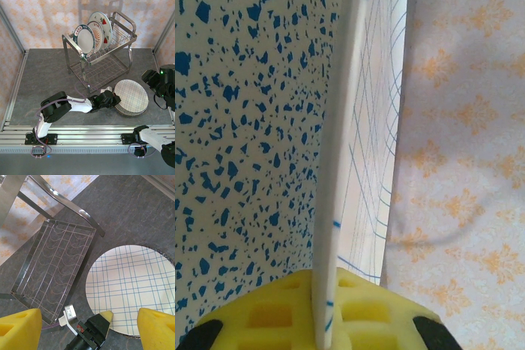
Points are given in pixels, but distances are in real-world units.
(1) What's the straight distance from the point at [507, 196] over to the point at [215, 61]?
Solution: Just about 17.5 inches.
(2) Which has the larger depth value, the point at [507, 196] or the blue-speckled plate at pixel [198, 159]?
Solution: Looks like the point at [507, 196].
(3) How far off is the point at [291, 42] from the blue-speckled plate at pixel [198, 159]?
Solution: I'd say 3.0 inches.
(4) Can you tell how far the point at [450, 83] is from the camera?
Solution: The camera is 18.6 inches from the point at [450, 83].
(5) Estimate depth: the point at [409, 207].
Solution: About 19.7 inches.
(6) How far into the scene is the point at [291, 42], counting from the camera?
Solution: I'd estimate 5.6 inches.
(7) How much distance lies between the point at [450, 83] and the point at [469, 271], point to point?
Solution: About 11.5 inches.
(8) Distance from camera: which is greater, the point at [215, 61] or the point at [469, 271]?
Solution: That would be the point at [469, 271].
